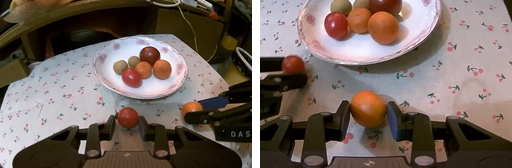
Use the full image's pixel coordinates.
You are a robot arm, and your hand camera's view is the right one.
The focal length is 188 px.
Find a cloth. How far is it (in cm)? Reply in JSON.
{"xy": [470, 58], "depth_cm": 19.4}
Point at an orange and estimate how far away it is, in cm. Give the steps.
Location: (368, 109)
Edge pixels: (368, 90), (368, 128)
Apparent size = 128 - 90 = 38 px
Physical size: about 2.8 cm
Distance from the camera = focal length * physical size / apparent size = 188 * 2.8 / 38 = 13.9 cm
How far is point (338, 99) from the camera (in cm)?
19.5
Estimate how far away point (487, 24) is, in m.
0.218
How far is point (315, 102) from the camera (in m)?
0.196
